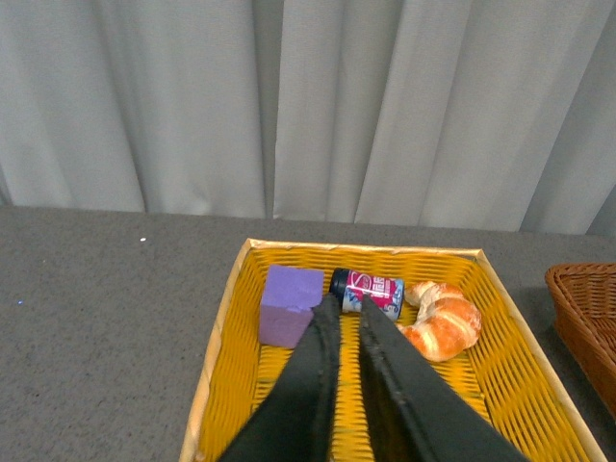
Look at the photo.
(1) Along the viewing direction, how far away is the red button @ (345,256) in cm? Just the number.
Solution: not in view
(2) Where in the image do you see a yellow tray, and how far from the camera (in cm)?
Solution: (226,332), 34.4 centimetres
